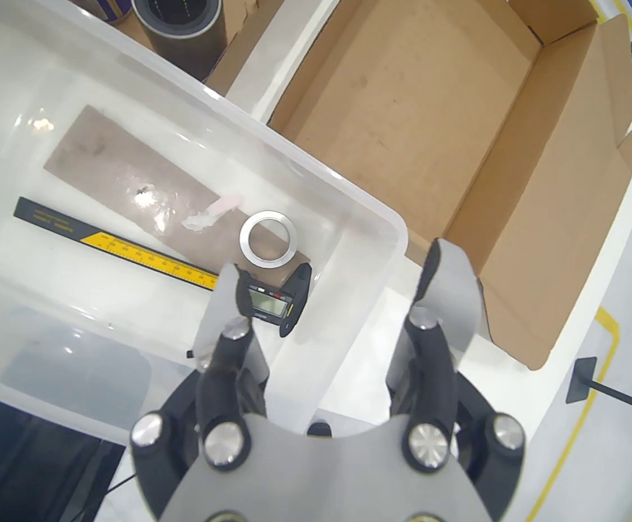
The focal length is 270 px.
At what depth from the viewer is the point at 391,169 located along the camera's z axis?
264 mm

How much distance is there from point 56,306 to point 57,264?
3.4 cm

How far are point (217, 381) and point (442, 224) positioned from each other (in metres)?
0.281

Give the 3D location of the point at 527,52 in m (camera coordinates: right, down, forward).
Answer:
(0.248, -0.246, 0.283)

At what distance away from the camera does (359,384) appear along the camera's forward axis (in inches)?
11.50

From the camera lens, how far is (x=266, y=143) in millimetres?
148

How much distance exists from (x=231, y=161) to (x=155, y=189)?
0.212 feet

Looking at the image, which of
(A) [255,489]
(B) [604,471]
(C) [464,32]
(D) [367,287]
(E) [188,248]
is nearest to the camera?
(A) [255,489]

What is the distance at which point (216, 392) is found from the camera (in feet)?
0.225

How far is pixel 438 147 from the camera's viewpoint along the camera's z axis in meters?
0.273

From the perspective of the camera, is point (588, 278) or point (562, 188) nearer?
point (562, 188)

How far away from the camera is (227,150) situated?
0.227 m

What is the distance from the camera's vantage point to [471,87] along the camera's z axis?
0.894ft

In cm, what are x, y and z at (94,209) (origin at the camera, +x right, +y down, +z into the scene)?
(-17.3, -4.0, 21.1)

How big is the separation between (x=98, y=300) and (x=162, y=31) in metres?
0.199

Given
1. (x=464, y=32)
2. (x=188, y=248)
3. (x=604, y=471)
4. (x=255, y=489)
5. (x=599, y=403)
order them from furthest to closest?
(x=604, y=471), (x=599, y=403), (x=464, y=32), (x=188, y=248), (x=255, y=489)

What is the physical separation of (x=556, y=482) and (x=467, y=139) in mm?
2617

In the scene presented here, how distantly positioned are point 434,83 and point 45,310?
408 millimetres

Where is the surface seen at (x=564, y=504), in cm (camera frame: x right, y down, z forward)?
(186.6, 184.4, 168.5)

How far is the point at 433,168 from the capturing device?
27.5cm

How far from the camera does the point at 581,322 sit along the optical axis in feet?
1.221

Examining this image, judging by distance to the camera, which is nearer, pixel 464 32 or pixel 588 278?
pixel 464 32
